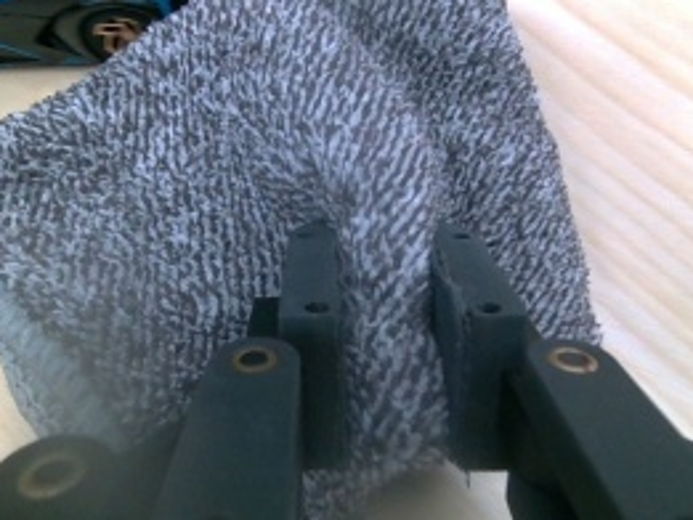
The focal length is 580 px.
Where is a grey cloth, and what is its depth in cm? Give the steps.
Position in the image: (322, 99)
Edge pixels: (29, 418), (537, 115)
Span in pixels = √((537 − 29)² + (418 − 115)²) = 592 px
Actual span ≈ 9.4 cm
Distance from the camera = focal length × actual span ÷ span in pixels = 580 × 9.4 ÷ 592 = 9.2 cm
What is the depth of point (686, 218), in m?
0.130
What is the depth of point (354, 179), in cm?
8.4
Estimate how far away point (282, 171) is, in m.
0.089
